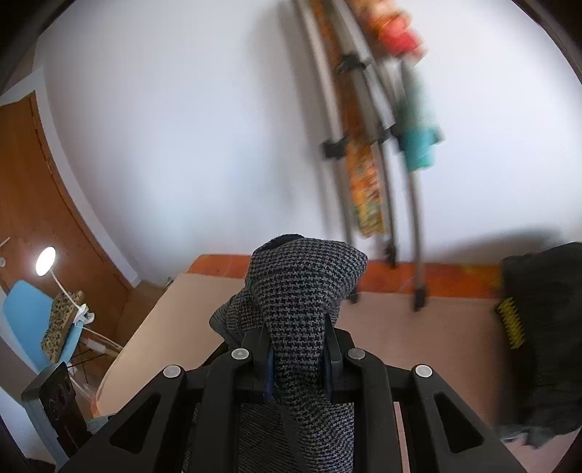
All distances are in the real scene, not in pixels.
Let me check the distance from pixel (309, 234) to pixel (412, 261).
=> 201 mm
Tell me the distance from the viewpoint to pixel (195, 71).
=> 260 mm
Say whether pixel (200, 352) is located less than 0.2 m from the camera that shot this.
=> no
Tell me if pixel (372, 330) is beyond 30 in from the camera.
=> no
